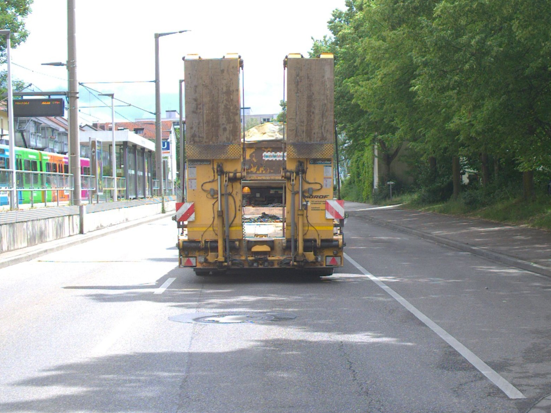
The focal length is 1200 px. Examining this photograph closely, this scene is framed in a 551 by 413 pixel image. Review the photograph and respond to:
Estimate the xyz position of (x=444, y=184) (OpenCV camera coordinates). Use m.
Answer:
(9.06, -1.20, 64.53)

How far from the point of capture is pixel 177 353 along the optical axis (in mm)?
11011

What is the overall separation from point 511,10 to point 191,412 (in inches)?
451

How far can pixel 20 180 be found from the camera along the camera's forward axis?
26.5 meters

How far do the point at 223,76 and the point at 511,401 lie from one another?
9802 millimetres

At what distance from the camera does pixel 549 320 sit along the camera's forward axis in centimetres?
1365

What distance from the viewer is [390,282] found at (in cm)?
1909

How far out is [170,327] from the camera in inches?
521

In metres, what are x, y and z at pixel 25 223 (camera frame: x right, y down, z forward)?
(-5.42, 0.37, 26.01)

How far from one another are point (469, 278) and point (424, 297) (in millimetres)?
3506

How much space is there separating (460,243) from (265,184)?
5401 mm

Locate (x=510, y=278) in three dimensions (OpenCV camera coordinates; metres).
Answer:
(3.85, 1.18, 19.72)

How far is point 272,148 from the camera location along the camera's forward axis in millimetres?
28956

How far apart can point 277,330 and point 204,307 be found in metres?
2.75

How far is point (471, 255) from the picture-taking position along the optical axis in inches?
1032

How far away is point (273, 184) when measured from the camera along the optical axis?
2888 centimetres

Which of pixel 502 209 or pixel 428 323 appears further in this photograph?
pixel 502 209

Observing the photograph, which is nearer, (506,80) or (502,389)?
(502,389)

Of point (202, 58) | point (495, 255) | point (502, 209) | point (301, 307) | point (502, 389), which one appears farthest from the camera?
point (502, 209)

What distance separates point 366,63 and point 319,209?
107 feet

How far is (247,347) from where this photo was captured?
11.5 metres

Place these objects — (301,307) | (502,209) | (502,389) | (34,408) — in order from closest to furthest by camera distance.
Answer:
(34,408)
(502,389)
(301,307)
(502,209)
